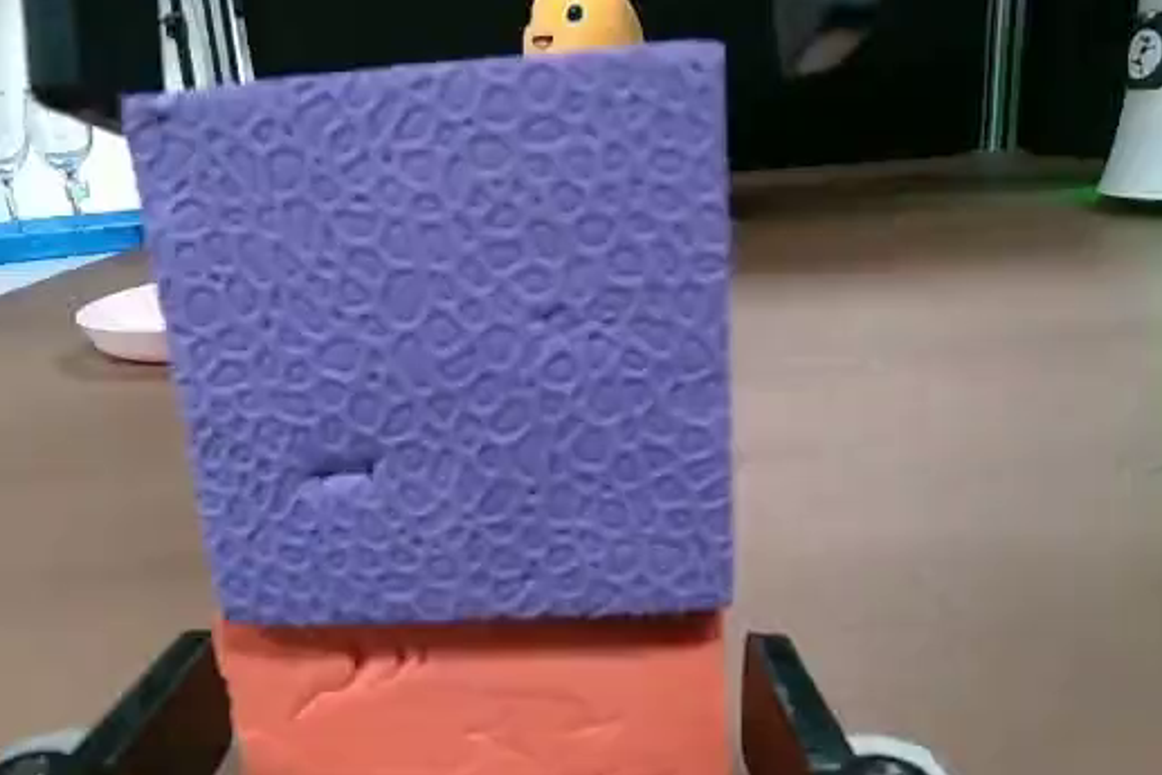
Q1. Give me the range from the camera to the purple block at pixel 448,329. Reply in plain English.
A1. The z-distance from the camera to the purple block at pixel 448,329 is 9.4 cm.

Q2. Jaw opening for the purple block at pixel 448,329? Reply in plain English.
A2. Measured across, the purple block at pixel 448,329 comes to 6.1 cm.

